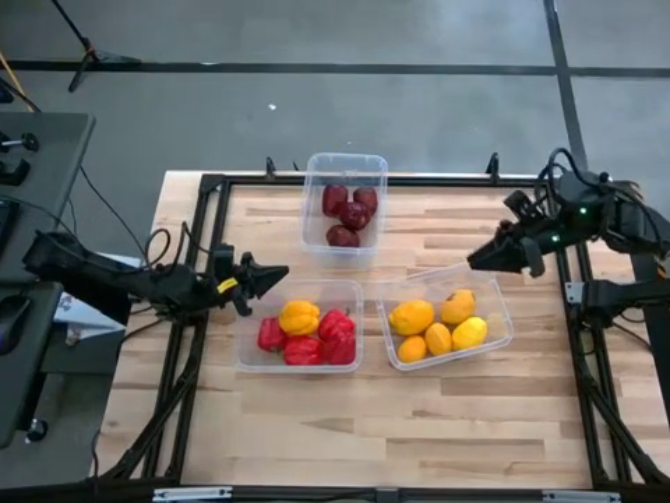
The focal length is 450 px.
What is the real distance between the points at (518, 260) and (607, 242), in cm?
13.0
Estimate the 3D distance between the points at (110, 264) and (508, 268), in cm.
72.5
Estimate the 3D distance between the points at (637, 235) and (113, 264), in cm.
90.3
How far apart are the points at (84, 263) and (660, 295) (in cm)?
107.2
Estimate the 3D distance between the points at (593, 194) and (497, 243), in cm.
17.6
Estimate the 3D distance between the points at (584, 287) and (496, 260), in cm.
36.7
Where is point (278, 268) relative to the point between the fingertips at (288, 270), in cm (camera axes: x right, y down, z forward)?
-1.8, -0.3, -0.3
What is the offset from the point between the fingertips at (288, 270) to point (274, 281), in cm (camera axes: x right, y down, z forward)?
-2.5, 2.1, -0.9
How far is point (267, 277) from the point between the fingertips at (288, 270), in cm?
4.3
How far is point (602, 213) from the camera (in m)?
0.645
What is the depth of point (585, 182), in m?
0.625
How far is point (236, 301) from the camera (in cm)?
78.3
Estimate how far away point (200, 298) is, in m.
0.842
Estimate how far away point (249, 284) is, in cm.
83.8
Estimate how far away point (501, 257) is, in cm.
69.2
